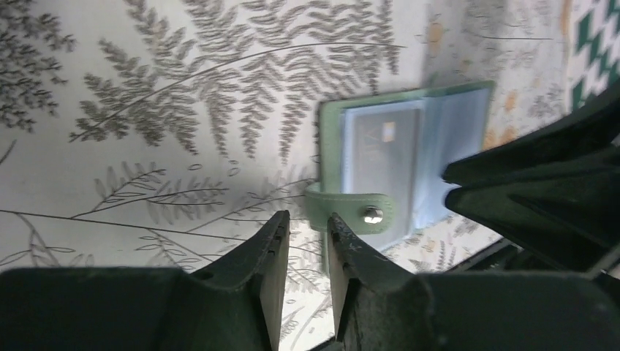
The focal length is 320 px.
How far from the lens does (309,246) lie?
0.579 ft

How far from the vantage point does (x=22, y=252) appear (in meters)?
0.101

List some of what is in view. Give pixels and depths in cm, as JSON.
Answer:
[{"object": "green snap strap", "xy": [349, 212], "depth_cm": 15.7}]

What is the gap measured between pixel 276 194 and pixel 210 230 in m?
0.035

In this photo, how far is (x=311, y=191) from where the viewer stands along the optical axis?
0.534ft

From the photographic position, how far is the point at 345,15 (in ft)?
0.489

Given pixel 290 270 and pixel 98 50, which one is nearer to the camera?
pixel 98 50

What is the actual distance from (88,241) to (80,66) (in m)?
0.060

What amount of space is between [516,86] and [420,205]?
154mm

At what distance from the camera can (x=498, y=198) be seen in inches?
6.81

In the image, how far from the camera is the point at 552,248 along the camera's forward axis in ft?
0.564

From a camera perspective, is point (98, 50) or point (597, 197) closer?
point (98, 50)

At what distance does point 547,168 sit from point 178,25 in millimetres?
182

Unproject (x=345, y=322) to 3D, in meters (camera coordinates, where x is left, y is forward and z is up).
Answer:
(-0.009, 0.082, -0.037)

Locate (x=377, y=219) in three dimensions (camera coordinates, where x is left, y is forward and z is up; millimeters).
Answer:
(-34, 160, -21)

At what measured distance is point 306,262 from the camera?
7.03 inches

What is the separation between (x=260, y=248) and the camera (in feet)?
0.316

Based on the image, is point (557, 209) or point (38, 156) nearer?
point (38, 156)
